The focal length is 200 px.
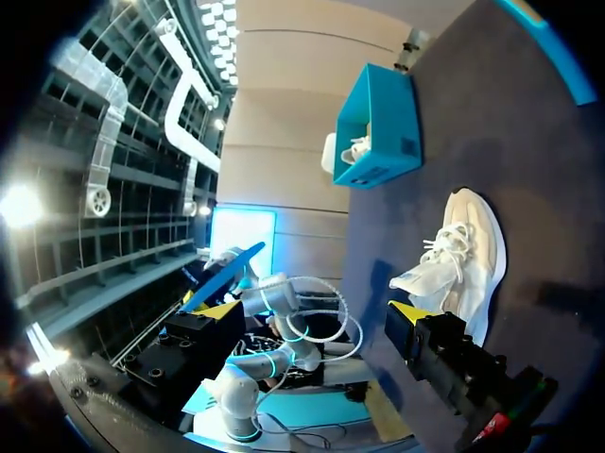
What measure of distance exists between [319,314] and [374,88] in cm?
221.6

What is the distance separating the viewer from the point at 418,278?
0.665 feet

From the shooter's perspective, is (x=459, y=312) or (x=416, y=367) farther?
(x=459, y=312)

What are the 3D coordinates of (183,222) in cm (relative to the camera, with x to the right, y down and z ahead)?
(-438.8, -33.2, 556.9)

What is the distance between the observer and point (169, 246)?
505.0 cm

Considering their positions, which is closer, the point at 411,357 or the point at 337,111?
the point at 411,357

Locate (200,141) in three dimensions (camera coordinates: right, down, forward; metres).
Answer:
(-3.607, -2.862, 5.013)

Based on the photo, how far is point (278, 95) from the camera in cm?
192.1

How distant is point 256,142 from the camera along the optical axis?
194.7 cm

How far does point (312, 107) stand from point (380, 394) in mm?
3385

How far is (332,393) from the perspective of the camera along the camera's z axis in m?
2.11

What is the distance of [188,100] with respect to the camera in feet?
13.28

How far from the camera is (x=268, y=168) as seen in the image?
2.00m

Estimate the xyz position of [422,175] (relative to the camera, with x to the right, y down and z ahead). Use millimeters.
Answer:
(255, -138, 417)

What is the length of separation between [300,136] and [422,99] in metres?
1.83

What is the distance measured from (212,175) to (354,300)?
21.156 ft

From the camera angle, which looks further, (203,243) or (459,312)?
(203,243)

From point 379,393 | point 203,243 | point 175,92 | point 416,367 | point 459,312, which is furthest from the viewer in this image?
point 203,243

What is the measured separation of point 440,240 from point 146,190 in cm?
598.7

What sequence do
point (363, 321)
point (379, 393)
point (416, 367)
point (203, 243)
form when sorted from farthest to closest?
1. point (203, 243)
2. point (379, 393)
3. point (363, 321)
4. point (416, 367)

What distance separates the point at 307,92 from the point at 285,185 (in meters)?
1.22

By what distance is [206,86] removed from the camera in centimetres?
414.4

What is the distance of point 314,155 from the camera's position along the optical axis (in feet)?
6.75
